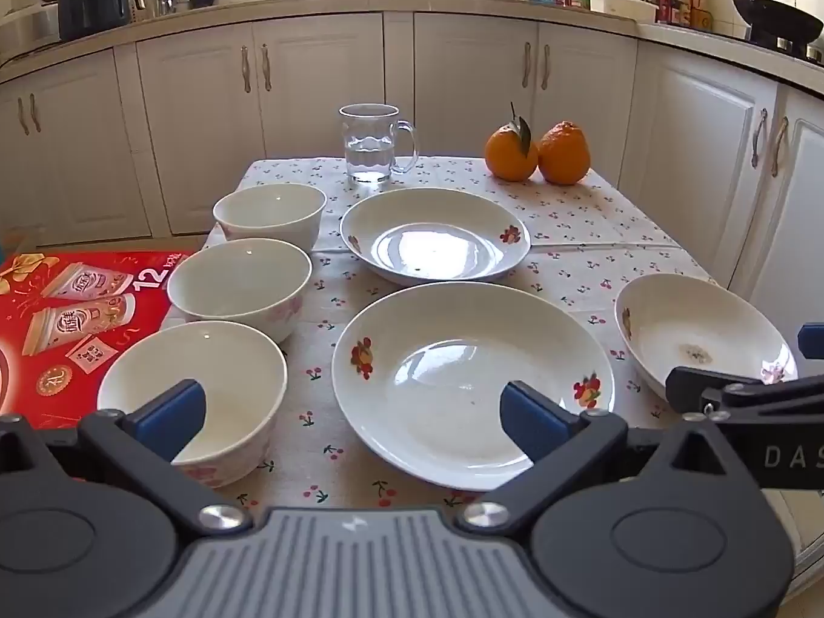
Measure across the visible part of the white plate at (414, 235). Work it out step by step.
Physical span: about 17.9 cm
Edges: (343, 240), (527, 229)
Apparent span = sqrt((527 - 343)^2 + (240 - 229)^2) = 184 px
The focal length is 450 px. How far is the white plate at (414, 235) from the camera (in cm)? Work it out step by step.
Depth = focal length * physical span / apparent span = 450 * 17.9 / 184 = 43.8 cm
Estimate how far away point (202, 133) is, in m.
1.282
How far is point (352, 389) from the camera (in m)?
0.266
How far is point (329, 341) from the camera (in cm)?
33.5
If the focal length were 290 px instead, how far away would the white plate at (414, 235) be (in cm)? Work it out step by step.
Depth = focal length * physical span / apparent span = 290 * 17.9 / 184 = 28.2 cm
